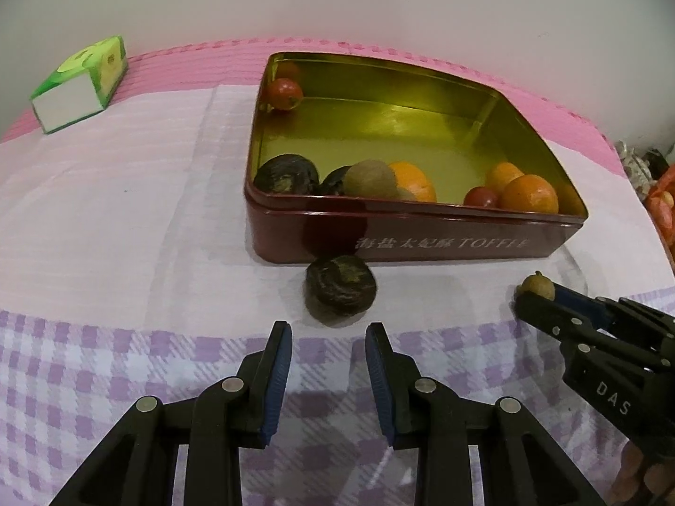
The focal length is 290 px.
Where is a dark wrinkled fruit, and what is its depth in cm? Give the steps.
Location: (342, 283)
Edge pixels: (306, 291), (375, 281)
Apparent span = sqrt((375 - 306)^2 + (291 - 281)^2) = 70 px
Actual span ≈ 3.3 cm
Depth = focal length * actual span / apparent span = 290 * 3.3 / 70 = 13.7 cm
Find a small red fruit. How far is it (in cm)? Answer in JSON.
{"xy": [284, 94], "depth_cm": 21.0}
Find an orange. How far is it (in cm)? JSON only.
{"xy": [527, 194], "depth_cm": 14.1}
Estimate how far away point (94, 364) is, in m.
0.11
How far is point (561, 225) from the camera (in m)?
0.14
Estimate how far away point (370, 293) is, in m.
0.13
